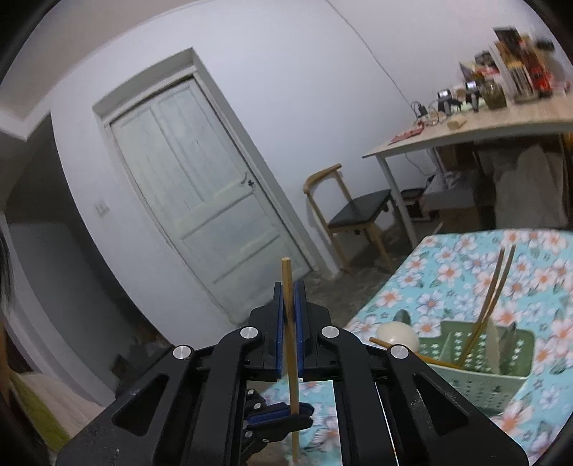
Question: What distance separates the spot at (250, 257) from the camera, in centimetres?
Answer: 166.6 centimetres

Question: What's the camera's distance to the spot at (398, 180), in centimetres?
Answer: 176.9 centimetres

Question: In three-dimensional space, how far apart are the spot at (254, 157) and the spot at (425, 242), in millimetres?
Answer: 1248 millimetres

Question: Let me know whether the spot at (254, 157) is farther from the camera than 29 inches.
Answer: Yep

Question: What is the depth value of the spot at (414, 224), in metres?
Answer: 1.583 metres

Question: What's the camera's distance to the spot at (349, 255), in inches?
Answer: 65.6 inches

